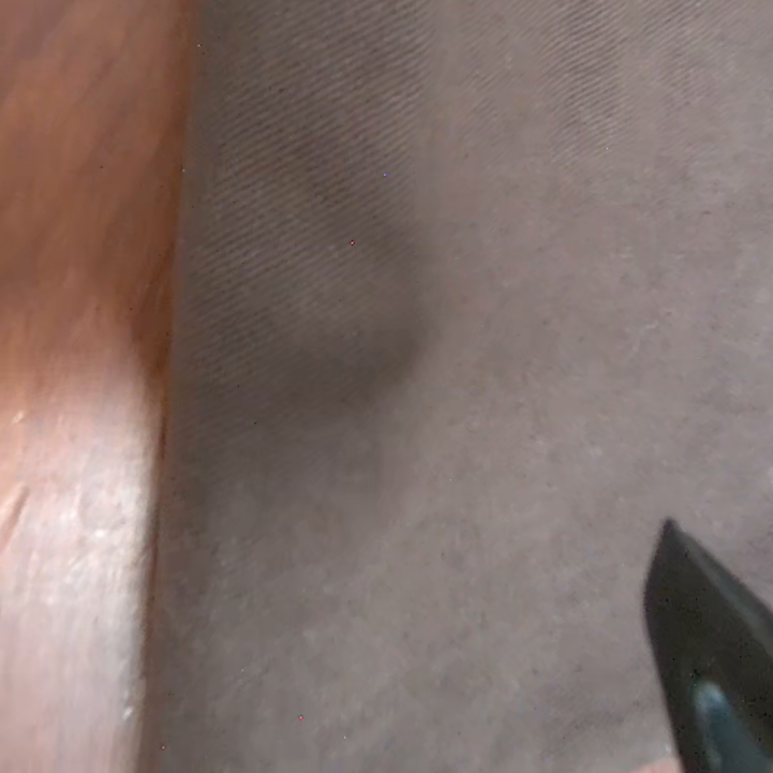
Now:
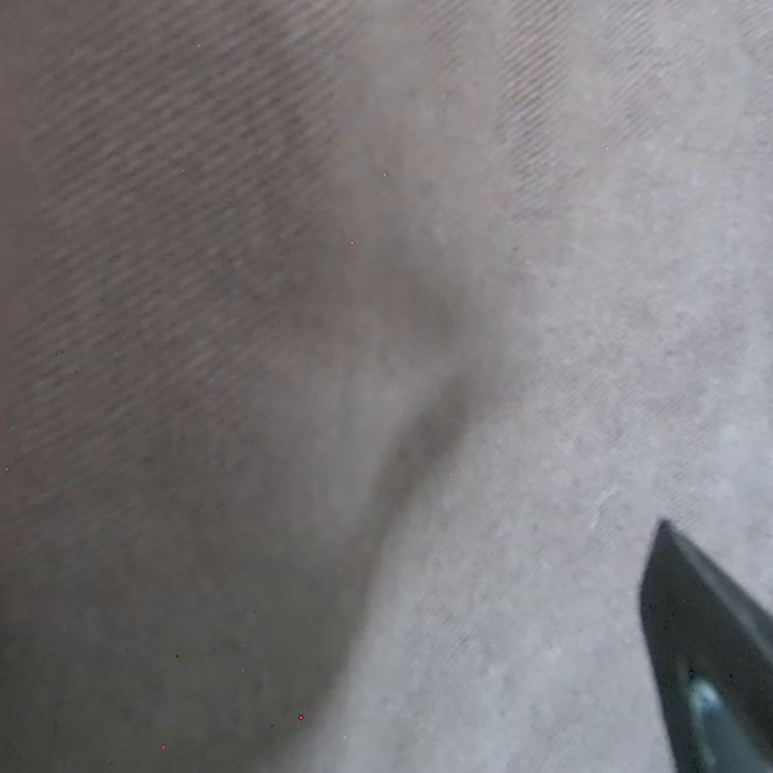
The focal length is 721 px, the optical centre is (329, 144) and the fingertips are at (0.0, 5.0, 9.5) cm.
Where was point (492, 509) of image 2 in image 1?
[539, 313]
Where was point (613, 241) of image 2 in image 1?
[656, 105]
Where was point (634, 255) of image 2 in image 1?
[674, 121]
